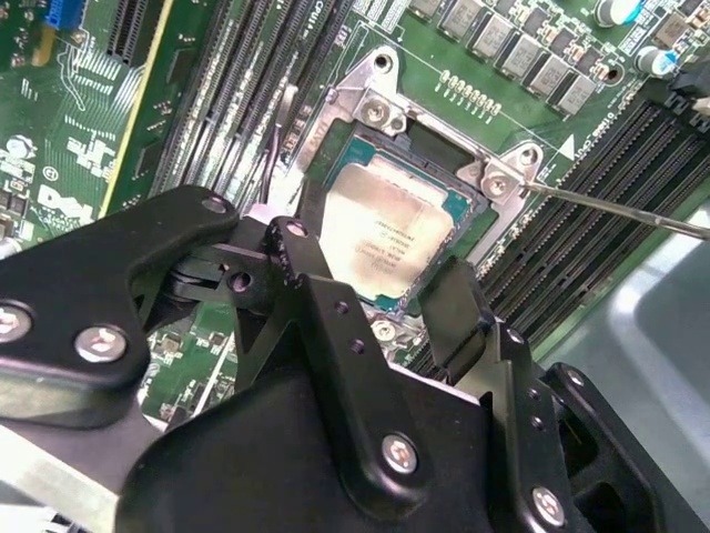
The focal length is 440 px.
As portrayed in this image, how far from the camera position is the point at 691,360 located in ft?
0.440

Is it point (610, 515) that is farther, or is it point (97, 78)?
point (97, 78)

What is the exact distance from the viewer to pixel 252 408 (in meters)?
0.068

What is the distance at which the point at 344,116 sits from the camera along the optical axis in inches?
5.48

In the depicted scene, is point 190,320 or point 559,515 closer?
point 559,515

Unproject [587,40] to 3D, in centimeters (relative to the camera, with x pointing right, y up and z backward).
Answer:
(6.9, 6.5, -12.8)

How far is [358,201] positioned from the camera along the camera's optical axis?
14.7 cm

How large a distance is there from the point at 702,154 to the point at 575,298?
0.206 feet

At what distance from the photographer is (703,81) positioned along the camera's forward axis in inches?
4.59

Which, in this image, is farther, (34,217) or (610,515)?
(34,217)

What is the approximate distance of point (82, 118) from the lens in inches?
5.65

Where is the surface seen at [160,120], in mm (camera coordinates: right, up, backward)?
(-56, 41, -126)

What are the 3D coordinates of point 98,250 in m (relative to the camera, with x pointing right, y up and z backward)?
(-0.045, 0.002, -0.078)

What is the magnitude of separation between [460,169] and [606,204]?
0.048 metres

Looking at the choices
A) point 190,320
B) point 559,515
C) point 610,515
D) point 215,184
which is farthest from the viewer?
point 190,320

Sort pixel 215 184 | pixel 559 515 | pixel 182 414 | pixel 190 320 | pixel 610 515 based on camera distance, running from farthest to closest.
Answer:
pixel 182 414
pixel 190 320
pixel 215 184
pixel 610 515
pixel 559 515

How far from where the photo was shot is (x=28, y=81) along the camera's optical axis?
0.138 meters

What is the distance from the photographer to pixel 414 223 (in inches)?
5.91

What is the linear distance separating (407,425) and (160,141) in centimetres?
11.5

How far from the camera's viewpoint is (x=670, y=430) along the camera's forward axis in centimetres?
12.9

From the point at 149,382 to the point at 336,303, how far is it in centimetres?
15.4

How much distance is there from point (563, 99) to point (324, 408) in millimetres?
115
